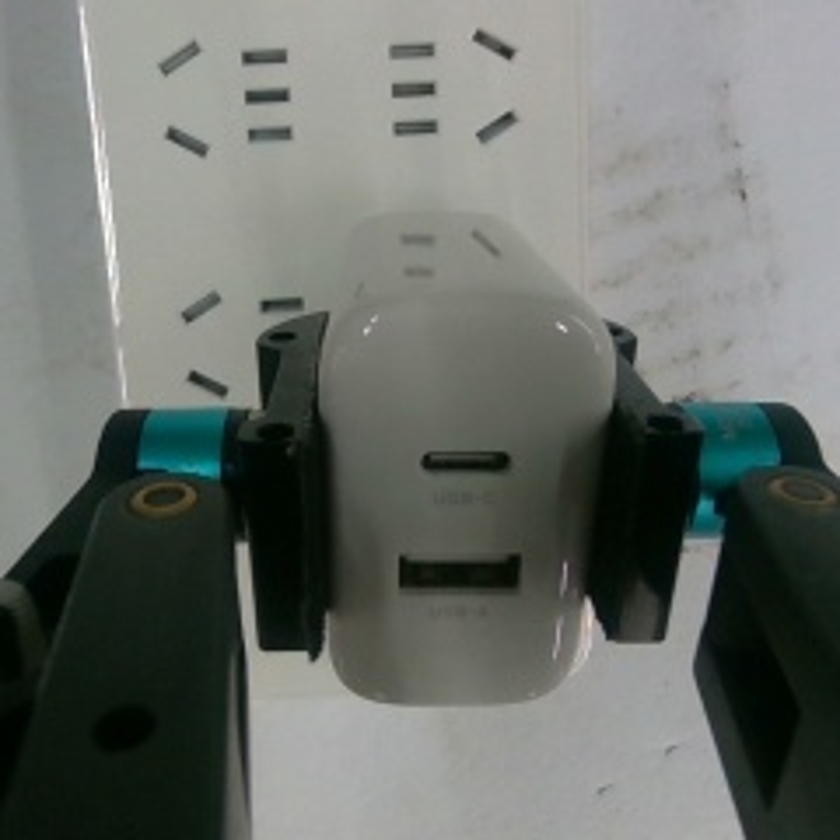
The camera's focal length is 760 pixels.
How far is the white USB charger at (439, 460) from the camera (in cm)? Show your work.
Real size ≈ 3.2 cm
Opposite edges: (330, 460), (600, 460)
Size in the image = 600 - 330 = 270 px
Depth = focal length * real size / size in the image = 760 * 3.2 / 270 = 9.0 cm
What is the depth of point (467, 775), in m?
0.19
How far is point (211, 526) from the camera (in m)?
0.07
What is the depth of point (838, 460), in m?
0.18
